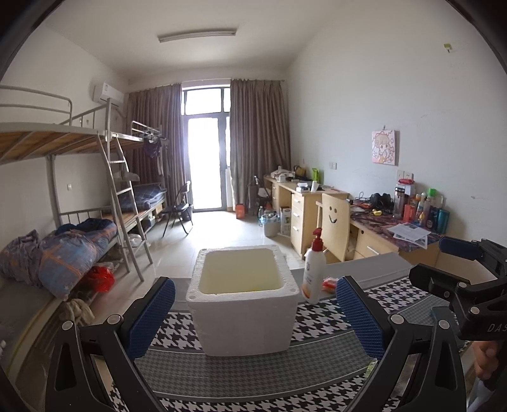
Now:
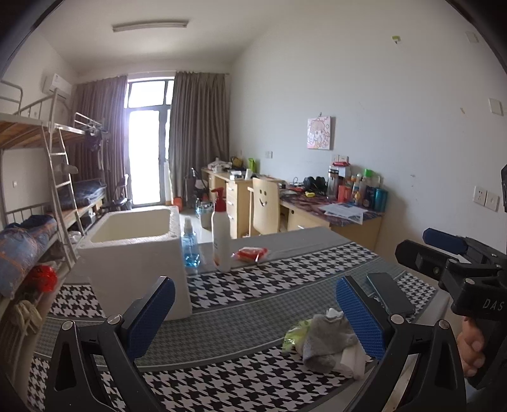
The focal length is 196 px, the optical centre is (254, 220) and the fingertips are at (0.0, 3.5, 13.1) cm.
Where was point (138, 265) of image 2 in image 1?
[255, 316]
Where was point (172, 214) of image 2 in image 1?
[276, 257]
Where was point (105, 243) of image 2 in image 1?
[220, 296]
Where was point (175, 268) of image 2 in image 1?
[289, 318]
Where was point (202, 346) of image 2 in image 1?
[300, 377]
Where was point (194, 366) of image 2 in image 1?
[292, 394]
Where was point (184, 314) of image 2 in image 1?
[282, 348]
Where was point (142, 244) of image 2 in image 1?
[264, 299]
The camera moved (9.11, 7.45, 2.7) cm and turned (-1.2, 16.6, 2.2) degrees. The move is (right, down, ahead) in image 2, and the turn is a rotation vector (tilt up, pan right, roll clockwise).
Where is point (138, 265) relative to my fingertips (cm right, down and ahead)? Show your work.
In image 1: (255, 316)
Lens distortion: too large to triangulate
Depth by eye ≈ 23.3 cm
Right of the camera ≈ -16.2 cm
Down from the camera ≈ 6.2 cm
Offset = (right, down, depth) − fingertips = (-16.2, 6.2, 23.3) − (0.0, 3.5, 13.1) = (-16.2, 2.7, 10.2) cm
Is that point where the fingertips would close? no
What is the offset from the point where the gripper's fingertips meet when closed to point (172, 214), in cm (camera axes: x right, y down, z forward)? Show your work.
In image 1: (276, 257)
Lens distortion: too large to triangulate
Depth by eye ≈ 33.8 cm
Right of the camera ≈ -15.2 cm
Down from the camera ≈ -1.1 cm
Offset = (right, down, depth) − fingertips = (-15.2, -1.1, 33.8) − (0.0, 3.5, 13.1) = (-15.2, -4.6, 20.7) cm
Is that point where the fingertips would close? no
